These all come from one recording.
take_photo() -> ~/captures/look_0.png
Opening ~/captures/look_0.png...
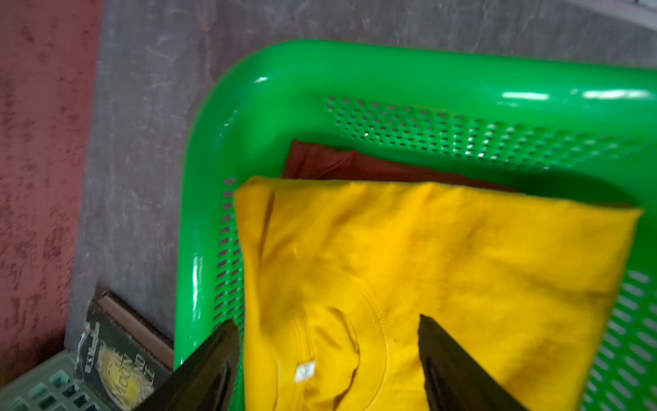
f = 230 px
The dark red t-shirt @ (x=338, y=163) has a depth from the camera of 0.18 metres.
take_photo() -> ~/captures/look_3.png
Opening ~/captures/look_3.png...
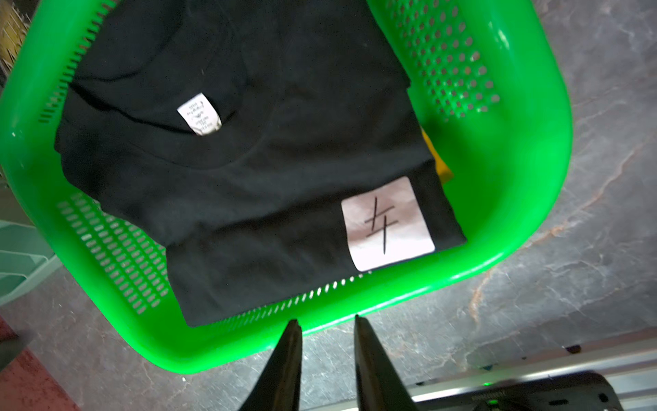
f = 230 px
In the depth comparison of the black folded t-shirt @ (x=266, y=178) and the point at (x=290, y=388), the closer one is the point at (x=290, y=388).
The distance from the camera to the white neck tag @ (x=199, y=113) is 0.19 metres.
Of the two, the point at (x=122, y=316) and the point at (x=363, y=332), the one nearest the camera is the point at (x=363, y=332).
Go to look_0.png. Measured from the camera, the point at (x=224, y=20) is 0.21 metres away.
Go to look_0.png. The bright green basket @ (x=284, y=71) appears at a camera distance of 0.10 metres.
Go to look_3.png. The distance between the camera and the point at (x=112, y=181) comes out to 0.22 metres.
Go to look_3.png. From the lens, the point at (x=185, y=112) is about 0.20 metres away.
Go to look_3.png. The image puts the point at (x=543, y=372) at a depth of 0.24 metres.
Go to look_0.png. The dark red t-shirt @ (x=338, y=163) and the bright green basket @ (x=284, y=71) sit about 0.08 metres from each other.
